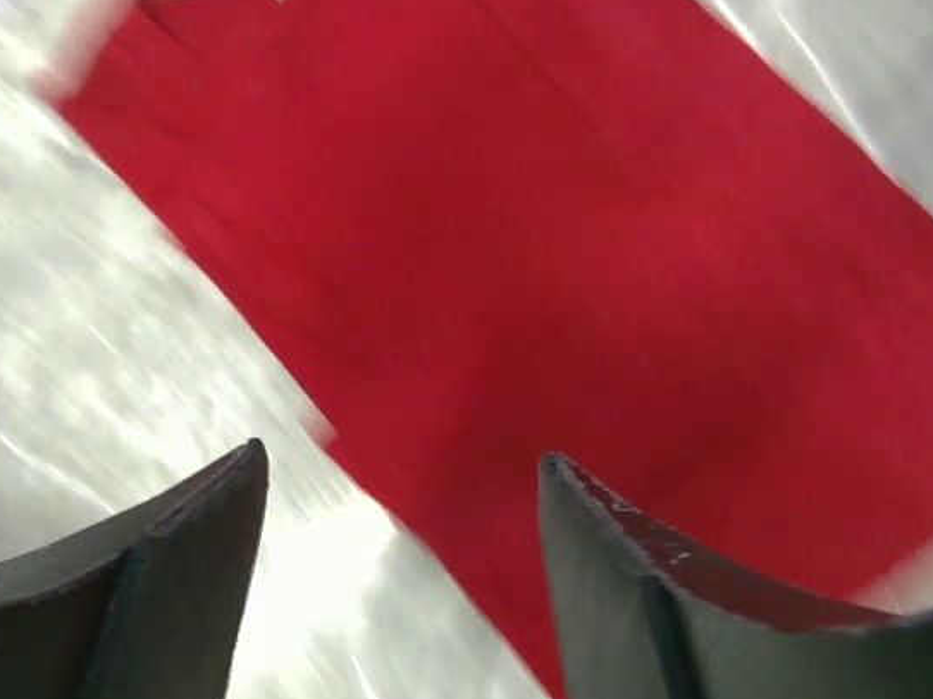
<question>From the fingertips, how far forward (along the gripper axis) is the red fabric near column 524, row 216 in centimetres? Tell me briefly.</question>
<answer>16.2 centimetres or so.</answer>
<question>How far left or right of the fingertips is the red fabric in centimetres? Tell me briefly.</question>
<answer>Estimate: 4.5 centimetres right.</answer>
